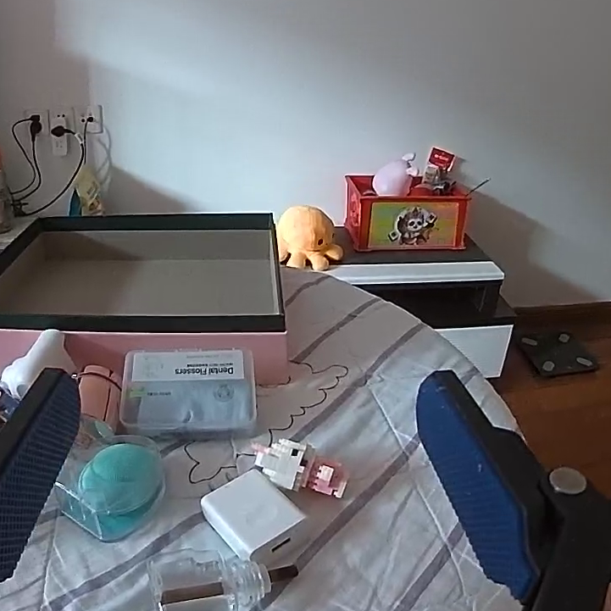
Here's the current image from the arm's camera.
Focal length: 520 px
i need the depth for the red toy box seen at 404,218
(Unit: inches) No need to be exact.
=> 54 inches
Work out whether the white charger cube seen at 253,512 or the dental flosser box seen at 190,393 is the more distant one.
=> the dental flosser box
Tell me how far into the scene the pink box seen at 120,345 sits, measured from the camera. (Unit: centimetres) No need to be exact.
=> 38 centimetres
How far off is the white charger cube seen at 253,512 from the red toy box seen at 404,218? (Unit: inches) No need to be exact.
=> 48 inches
